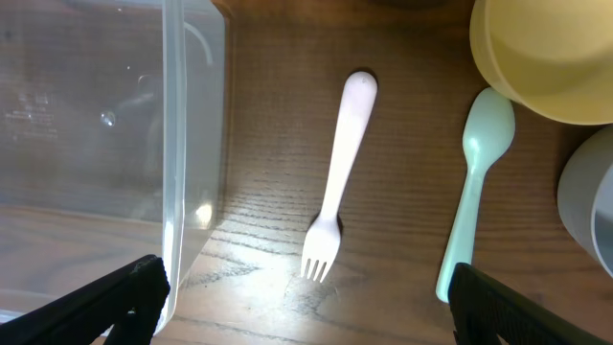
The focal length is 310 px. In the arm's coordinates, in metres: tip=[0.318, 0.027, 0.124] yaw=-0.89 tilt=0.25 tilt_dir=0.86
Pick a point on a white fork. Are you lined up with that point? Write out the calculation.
White fork: pixel (334, 182)
Spot straight below the gripper: (313, 185)
Error right in the image: about 0.017 m
Error up in the image: about 0.003 m
Image right, in the arm's axes = (cos(yaw), sin(yaw)) = (cos(-0.89), sin(-0.89)) = (0.629, -0.777)
Image up, in the arm's axes = (-sin(yaw), cos(yaw)) = (0.777, 0.629)
Move = error right * image right + error up * image up = 0.017 * (0.629, -0.777) + 0.003 * (0.777, 0.629) = (0.013, -0.011) m
Target = tip + move = (0.318, 0.027) + (0.013, -0.011) = (0.331, 0.016) m
Length of the move = sqrt(0.013^2 + (-0.011)^2) = 0.017 m
Lined up (within 0.02 m)? 0.017 < 0.02, so yes
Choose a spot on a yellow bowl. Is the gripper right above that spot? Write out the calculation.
Yellow bowl: pixel (546, 57)
Spot straight below the gripper: (313, 185)
Error right in the image: about 0.152 m
Error up in the image: about 0.088 m
Image right, in the arm's axes = (cos(yaw), sin(yaw)) = (cos(-0.89), sin(-0.89)) = (0.629, -0.777)
Image up, in the arm's axes = (-sin(yaw), cos(yaw)) = (0.777, 0.629)
Move = error right * image right + error up * image up = 0.152 * (0.629, -0.777) + 0.088 * (0.777, 0.629) = (0.164, -0.063) m
Target = tip + move = (0.318, 0.027) + (0.164, -0.063) = (0.482, -0.036) m
Length of the move = sqrt(0.164^2 + (-0.063)^2) = 0.176 m
Lined up (within 0.02 m)? 0.176 >= 0.02, so no
